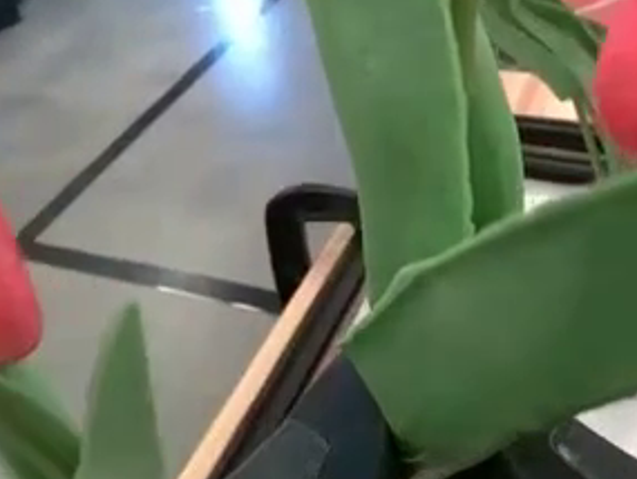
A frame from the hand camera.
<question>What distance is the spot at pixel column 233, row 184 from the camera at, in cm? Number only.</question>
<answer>213.7</answer>
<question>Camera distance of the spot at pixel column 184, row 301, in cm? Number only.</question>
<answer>177.7</answer>
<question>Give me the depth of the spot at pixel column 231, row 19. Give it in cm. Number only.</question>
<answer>309.3</answer>
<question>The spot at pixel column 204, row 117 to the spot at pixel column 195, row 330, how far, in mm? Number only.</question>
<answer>997</answer>
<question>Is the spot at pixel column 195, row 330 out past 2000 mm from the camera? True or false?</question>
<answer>False</answer>
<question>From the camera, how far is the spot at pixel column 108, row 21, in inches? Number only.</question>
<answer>127.4</answer>
